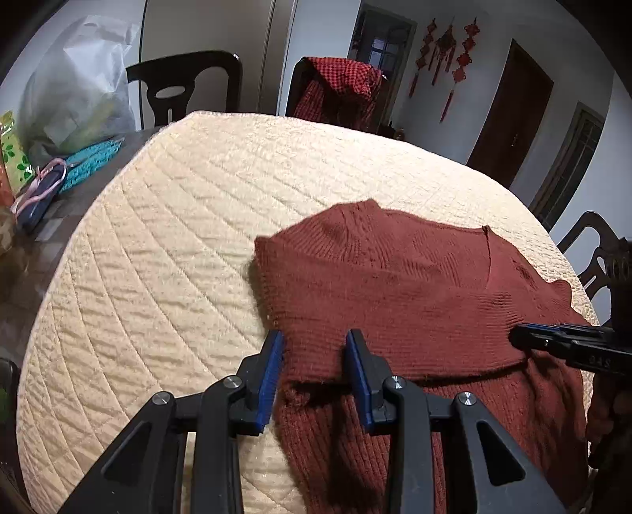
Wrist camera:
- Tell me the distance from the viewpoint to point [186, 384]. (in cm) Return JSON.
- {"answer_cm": 10.9}
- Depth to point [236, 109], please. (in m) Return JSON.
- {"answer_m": 0.519}
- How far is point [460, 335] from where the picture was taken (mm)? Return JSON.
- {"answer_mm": 150}
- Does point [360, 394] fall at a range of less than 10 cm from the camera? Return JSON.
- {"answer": true}
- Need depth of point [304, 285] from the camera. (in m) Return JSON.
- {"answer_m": 0.154}
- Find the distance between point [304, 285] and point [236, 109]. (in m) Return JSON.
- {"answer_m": 0.601}
